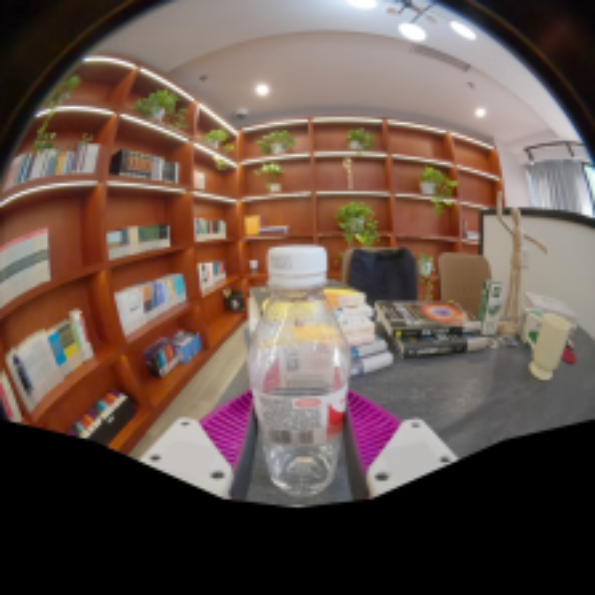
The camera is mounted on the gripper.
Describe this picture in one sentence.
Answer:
A fisheye view shows a gripper with purple finger pads around a clear bottle at a dark table with books on it, in a room lined with reddish-brown bookshelves holding books and green plants.
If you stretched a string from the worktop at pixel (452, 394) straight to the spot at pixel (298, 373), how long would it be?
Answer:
approximately 32 cm
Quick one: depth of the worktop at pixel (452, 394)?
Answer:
approximately 28 cm
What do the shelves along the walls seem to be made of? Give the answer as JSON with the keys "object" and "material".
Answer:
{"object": "shelves", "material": "wood"}
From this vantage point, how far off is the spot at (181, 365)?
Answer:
approximately 156 cm
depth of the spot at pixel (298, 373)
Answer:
approximately 10 cm
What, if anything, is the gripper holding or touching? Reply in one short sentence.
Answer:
The gripper has a clear plastic bottle with a white cap between its fingers.
